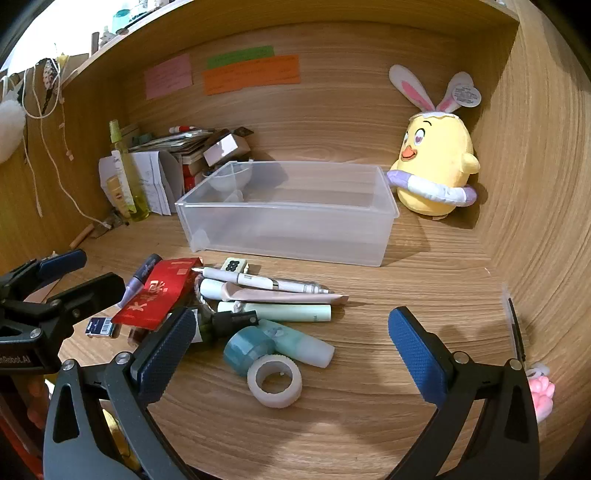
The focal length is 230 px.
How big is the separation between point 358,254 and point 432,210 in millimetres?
162

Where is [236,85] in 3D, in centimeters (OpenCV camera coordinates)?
(-11.3, -33.1, 37.9)

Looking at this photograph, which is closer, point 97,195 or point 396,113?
point 396,113

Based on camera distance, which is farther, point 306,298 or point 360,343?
point 306,298

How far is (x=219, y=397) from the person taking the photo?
0.147 metres

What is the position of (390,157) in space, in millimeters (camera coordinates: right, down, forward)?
(203, -180, 411)

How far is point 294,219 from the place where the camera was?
0.240 meters

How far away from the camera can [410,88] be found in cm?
29.2

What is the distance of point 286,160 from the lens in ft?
1.517

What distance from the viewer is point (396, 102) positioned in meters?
0.340

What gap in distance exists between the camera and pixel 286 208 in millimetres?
233

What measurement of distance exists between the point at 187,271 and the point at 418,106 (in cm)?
45.6

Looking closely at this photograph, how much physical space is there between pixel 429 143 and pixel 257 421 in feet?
1.251

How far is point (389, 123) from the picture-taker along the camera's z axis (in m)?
0.370

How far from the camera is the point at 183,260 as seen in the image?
0.797ft

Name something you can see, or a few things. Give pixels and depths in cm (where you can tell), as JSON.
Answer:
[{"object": "clear plastic bin", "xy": [288, 215]}, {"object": "tape roll", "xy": [274, 381], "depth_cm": 15.9}]

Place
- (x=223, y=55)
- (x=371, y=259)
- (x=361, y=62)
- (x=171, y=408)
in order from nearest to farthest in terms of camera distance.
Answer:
1. (x=171, y=408)
2. (x=371, y=259)
3. (x=361, y=62)
4. (x=223, y=55)

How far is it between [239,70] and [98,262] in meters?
0.457
